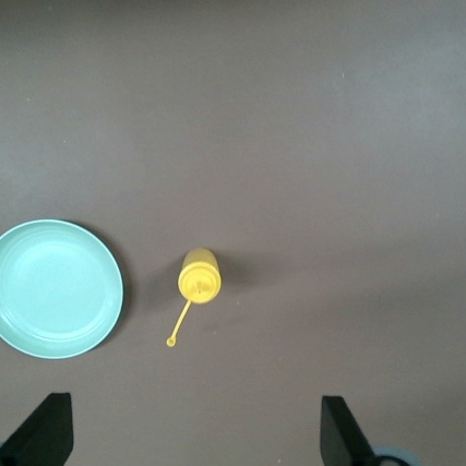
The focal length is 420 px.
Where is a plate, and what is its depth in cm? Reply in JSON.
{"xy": [49, 278], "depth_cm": 60.1}
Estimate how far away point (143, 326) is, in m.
0.624
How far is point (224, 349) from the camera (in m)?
0.635
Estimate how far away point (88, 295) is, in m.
0.605
